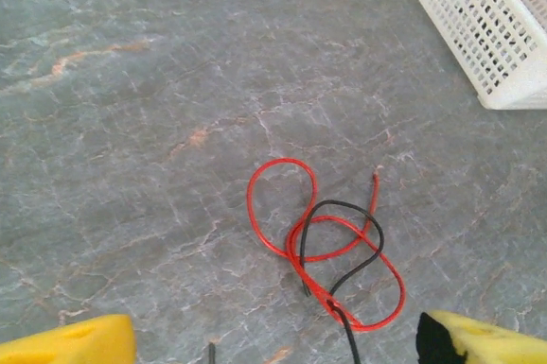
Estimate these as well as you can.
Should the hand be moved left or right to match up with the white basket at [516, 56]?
right
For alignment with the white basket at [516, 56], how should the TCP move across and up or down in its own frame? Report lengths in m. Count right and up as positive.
[0.262, 0.032]
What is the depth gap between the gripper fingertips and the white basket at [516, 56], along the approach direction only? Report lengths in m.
0.360
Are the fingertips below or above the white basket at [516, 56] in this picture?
below
